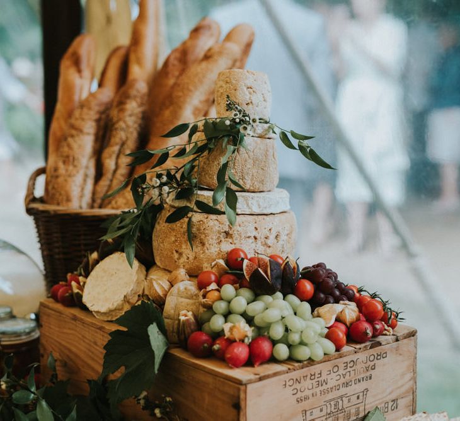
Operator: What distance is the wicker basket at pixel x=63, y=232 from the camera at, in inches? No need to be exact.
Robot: 46 in
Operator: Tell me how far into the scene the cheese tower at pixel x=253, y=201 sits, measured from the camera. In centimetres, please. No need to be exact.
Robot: 91 cm
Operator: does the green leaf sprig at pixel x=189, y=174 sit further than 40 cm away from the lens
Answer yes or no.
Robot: Yes
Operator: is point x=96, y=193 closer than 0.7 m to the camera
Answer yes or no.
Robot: No
